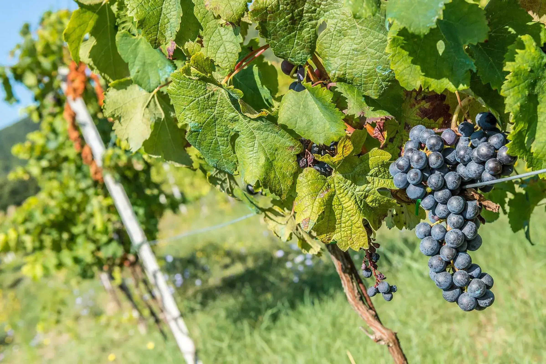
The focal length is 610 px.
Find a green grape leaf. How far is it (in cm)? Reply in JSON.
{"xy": [234, 134], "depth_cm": 57.8}
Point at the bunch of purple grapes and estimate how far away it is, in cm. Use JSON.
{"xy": [449, 200], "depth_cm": 51.3}
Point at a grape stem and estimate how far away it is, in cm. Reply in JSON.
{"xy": [243, 65], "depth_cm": 60.7}
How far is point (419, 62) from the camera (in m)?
0.482
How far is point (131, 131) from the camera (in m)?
0.699
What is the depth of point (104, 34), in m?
0.693
